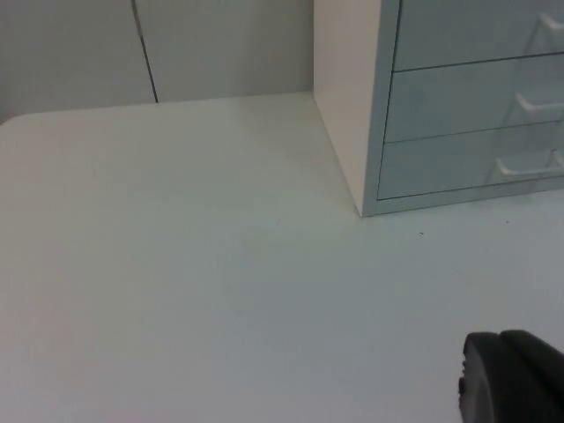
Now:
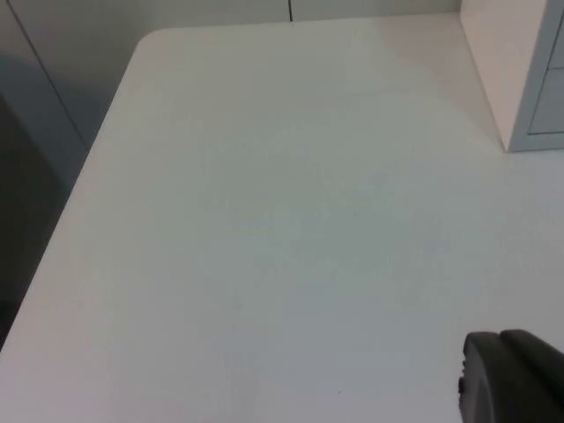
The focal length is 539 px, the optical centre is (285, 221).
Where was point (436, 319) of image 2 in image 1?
[308, 384]
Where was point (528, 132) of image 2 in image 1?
[377, 198]
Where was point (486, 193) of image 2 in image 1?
[345, 256]
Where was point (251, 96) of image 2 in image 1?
[119, 177]
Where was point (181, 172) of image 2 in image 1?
[45, 260]
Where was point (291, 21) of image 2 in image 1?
[157, 102]
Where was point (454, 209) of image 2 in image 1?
[318, 274]
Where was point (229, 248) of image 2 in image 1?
[98, 336]
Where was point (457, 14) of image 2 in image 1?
[311, 93]
